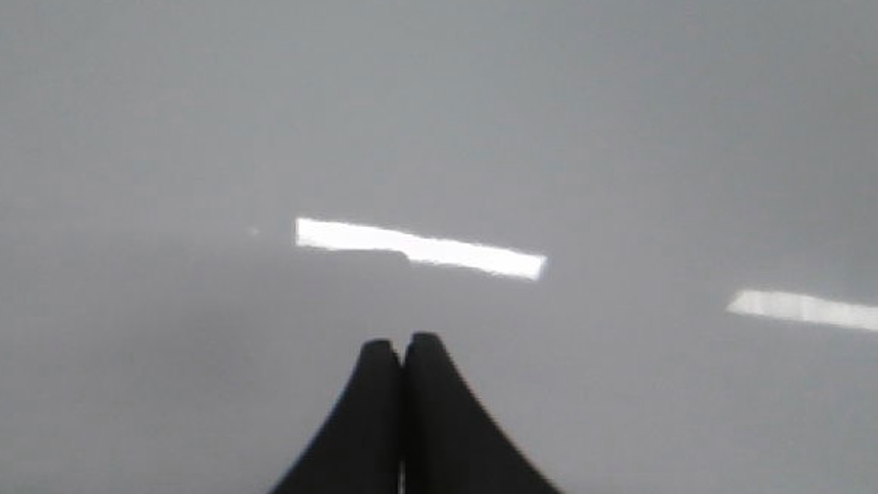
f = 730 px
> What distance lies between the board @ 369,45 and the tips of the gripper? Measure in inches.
6.2 inches, roughly.
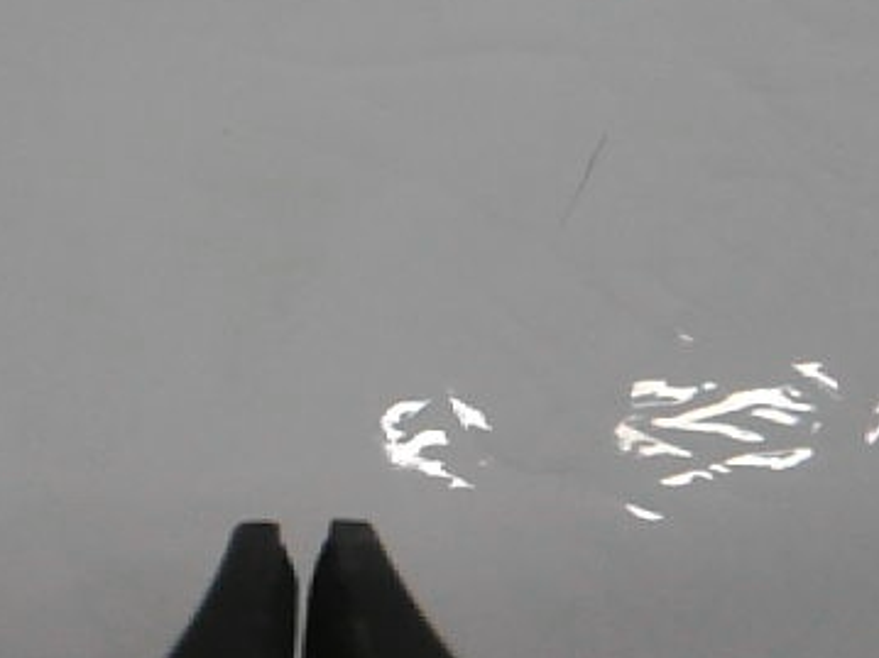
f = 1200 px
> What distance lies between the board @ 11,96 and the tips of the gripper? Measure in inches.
4.8 inches, roughly.
